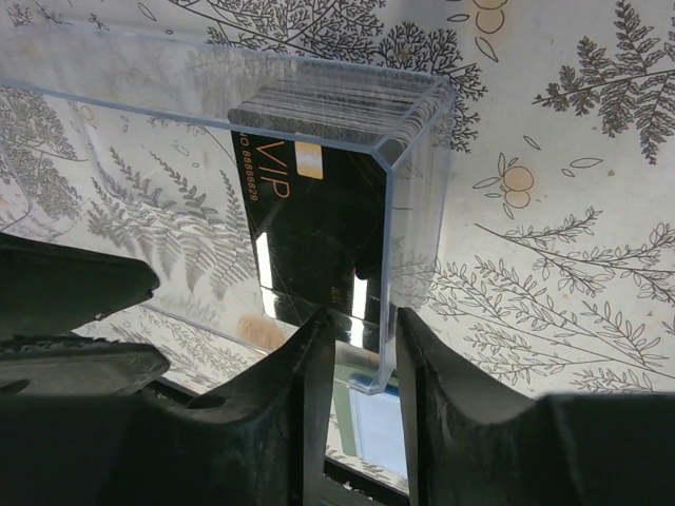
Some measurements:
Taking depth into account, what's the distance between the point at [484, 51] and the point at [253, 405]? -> Just about 4.8 inches.
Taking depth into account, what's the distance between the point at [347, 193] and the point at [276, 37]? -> Just about 3.0 inches.
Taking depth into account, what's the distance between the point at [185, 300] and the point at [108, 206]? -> Just about 3.0 inches.
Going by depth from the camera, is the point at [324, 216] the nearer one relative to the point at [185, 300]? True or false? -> true
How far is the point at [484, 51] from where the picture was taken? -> 5.4 inches, roughly.
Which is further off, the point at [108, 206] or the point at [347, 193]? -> The farther one is the point at [108, 206].
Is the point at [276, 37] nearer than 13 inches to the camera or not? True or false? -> true
